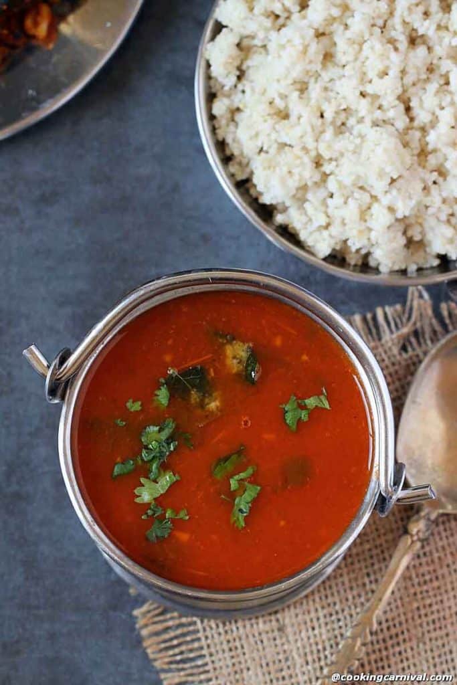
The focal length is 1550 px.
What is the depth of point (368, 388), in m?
0.502
